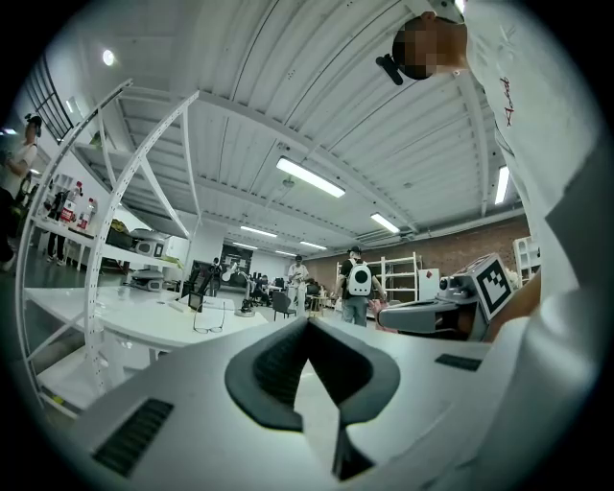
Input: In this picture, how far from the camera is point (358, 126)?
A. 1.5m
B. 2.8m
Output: A.
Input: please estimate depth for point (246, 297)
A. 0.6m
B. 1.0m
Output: B.
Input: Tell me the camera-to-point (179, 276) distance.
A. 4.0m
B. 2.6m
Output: A.
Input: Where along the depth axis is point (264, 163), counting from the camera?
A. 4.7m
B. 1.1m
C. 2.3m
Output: C.
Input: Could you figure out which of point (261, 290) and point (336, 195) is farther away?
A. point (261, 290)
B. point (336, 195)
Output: A.
